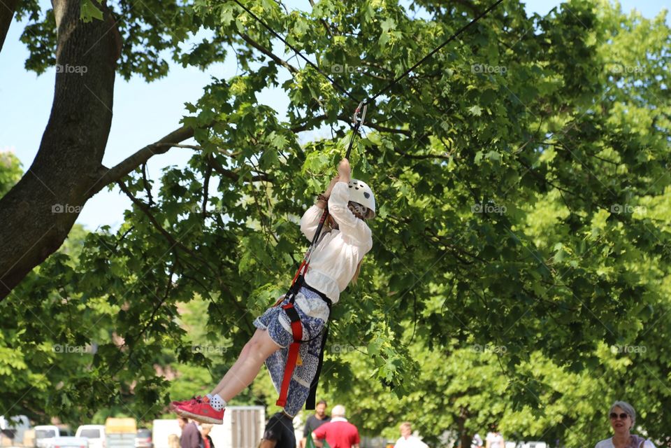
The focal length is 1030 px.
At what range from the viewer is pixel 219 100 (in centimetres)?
1031

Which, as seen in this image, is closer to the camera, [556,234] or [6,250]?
[6,250]

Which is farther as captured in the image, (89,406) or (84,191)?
(89,406)

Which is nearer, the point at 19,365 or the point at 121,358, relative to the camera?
the point at 121,358

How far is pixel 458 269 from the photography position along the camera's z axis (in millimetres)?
12445

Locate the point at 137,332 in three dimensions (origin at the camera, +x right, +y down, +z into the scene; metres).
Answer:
(-2.49, 1.35, 12.91)

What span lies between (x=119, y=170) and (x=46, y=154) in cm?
84

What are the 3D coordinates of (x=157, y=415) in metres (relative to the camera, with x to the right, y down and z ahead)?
(-2.32, 2.49, 13.40)

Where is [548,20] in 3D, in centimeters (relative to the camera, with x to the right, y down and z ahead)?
(290, -277, 1405)

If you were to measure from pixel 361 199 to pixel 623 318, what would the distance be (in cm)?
686

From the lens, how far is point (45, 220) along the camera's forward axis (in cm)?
939

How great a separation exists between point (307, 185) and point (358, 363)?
1946 cm

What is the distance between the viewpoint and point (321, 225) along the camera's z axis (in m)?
6.54

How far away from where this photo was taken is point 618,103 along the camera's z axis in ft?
86.4

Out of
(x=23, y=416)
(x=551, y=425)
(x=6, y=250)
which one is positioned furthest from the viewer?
(x=23, y=416)

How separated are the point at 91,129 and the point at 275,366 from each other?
14.7 ft

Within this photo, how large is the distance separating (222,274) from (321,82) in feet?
9.55

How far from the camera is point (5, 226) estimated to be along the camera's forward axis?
9227 mm

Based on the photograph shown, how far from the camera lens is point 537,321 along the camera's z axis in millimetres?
17422

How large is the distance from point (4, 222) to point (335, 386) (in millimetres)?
4191

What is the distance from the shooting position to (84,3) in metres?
6.38

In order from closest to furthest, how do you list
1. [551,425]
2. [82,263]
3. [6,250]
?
1. [6,250]
2. [82,263]
3. [551,425]

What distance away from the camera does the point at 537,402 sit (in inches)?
500
